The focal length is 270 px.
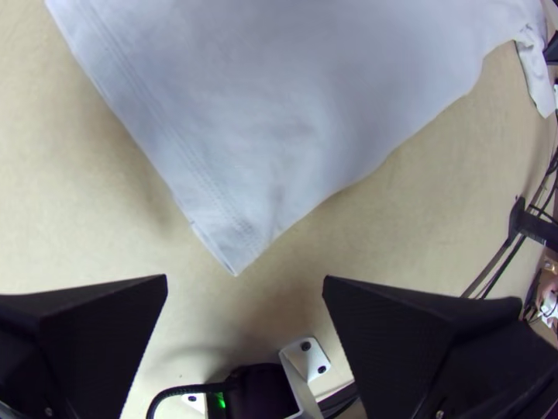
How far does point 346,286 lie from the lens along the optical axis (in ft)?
0.307

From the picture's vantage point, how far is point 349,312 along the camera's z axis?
0.090m

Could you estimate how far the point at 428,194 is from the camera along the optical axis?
0.175 meters

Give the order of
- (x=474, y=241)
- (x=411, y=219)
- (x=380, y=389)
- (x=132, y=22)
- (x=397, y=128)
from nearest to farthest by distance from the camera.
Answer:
(x=380, y=389) → (x=132, y=22) → (x=397, y=128) → (x=411, y=219) → (x=474, y=241)

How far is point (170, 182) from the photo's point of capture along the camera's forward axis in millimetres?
122

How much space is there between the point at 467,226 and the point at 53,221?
31.3cm

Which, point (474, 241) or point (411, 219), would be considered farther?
point (474, 241)

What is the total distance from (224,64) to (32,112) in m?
0.104

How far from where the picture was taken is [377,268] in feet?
0.587

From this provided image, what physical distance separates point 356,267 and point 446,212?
0.094 metres

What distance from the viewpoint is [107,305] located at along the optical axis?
0.057 meters

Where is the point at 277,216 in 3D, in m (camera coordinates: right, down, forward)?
(-0.001, 0.004, 0.144)

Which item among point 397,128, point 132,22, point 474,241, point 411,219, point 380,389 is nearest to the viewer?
point 380,389

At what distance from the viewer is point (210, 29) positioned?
0.345 feet

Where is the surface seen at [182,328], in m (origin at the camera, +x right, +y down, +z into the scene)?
(-0.059, 0.075, 0.148)

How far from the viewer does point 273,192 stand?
14.0 centimetres

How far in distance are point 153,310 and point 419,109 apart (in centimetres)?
18.8

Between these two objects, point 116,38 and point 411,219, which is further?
point 411,219

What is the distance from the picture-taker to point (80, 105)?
96 mm

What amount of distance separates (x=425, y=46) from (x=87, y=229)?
24.2 cm

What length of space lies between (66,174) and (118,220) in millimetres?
38

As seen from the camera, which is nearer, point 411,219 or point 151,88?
point 151,88

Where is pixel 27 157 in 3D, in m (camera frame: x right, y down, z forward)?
(-0.130, -0.028, 0.092)
